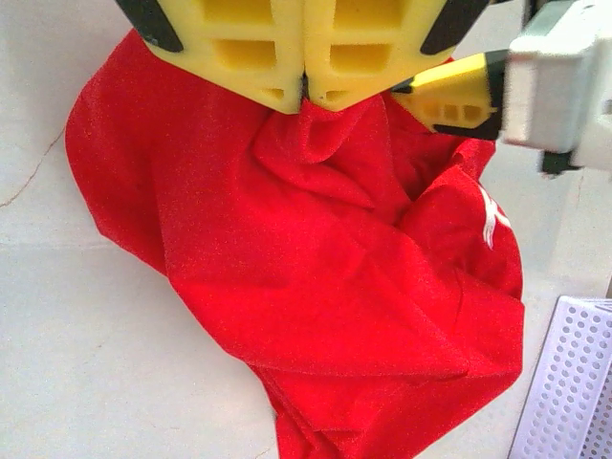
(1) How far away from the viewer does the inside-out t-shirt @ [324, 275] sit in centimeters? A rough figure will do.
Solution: Looks like 21 cm.
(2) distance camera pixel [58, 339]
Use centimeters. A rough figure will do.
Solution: Estimated at 21 cm.
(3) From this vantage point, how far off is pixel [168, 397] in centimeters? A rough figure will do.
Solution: It's 25 cm away.
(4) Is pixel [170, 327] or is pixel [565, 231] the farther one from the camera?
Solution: Pixel [565, 231] sits farther back.
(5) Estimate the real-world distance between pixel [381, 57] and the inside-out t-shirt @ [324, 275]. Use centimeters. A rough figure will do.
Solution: approx 15 cm
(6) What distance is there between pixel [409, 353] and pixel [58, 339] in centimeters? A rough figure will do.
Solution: Somewhere around 21 cm.
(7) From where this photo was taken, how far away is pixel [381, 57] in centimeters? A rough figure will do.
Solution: I'd say 7 cm.
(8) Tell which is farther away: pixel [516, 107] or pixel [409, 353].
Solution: Pixel [409, 353] is the farther one.
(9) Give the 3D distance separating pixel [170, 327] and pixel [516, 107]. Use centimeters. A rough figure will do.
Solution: Estimated: 23 cm.
